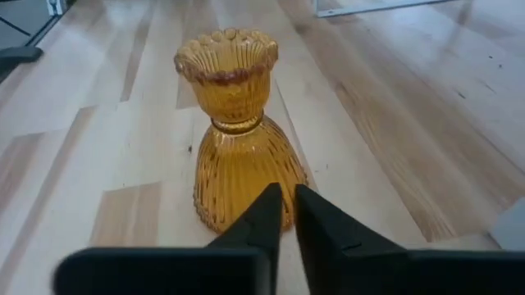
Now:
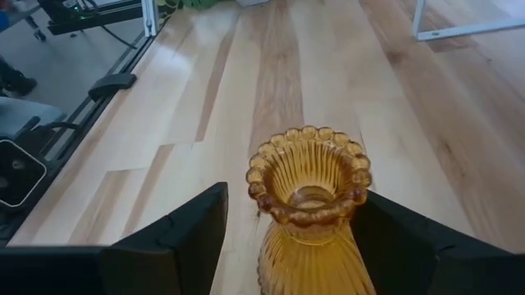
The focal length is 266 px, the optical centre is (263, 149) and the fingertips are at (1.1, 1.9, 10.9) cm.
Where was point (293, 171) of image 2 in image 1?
[216, 63]
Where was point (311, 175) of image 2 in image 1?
[231, 65]
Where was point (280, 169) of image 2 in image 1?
[206, 61]
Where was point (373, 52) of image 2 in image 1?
[283, 25]
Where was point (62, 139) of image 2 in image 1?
out of view
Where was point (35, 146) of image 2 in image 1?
out of view
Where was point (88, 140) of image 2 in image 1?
out of view
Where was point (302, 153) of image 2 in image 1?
[225, 51]
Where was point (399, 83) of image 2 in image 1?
[305, 46]
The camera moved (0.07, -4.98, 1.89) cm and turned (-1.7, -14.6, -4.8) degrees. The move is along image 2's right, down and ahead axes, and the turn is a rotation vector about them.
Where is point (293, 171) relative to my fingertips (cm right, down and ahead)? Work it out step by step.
Same point in image 1: (216, 63)
Lens distortion: small
Corrected for the turn = (216, 63) rotated by (1.7, 14.6, 4.8) degrees = (292, 54)
Shift in y = 54 - 171 = -117 px
Pixels from centre = 54 - 149 = -95 px
Depth = (focal length * move down - pixels from centre * move ahead) / shift = (266 * (-4.98) - (-95) * 1.89) / (-117) = (-1324.68 - (-179.55)) / (-117) = -1145.13 / (-117) = 9.8 cm
Right of the camera = (x - centre x) * depth / focal length = (293 - 263) * 9.8 / 266 = 1.1 cm
Down from the camera = (y - centre y) * depth / focal length = (171 - 149) * 9.8 / 266 = 0.8 cm
From the fingertips = (right, down, depth) - fingertips = (1.1, 0.8, 9.8) - (1.1, 1.9, 10.9) = (0.0, -1.1, -1.1) cm
Is that point where the fingertips would close? maybe
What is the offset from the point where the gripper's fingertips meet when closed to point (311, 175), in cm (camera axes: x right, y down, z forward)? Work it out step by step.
Same point in image 1: (231, 65)
Lens distortion: small
Corrected for the turn = (231, 65) rotated by (1.7, 14.6, 4.8) degrees = (307, 56)
Shift in y = 56 - 175 = -119 px
Pixels from centre = 56 - 149 = -93 px
Depth = (focal length * move down - pixels from centre * move ahead) / shift = (266 * (-4.98) - (-93) * 1.89) / (-119) = (-1324.68 - (-175.77)) / (-119) = -1148.91 / (-119) = 9.7 cm
Right of the camera = (x - centre x) * depth / focal length = (311 - 263) * 9.7 / 266 = 1.8 cm
Down from the camera = (y - centre y) * depth / focal length = (175 - 149) * 9.7 / 266 = 0.9 cm
From the fingertips = (right, down, depth) - fingertips = (1.8, 0.9, 9.7) - (1.1, 1.9, 10.9) = (0.7, -1.0, -1.2) cm
Is that point where the fingertips would close? maybe
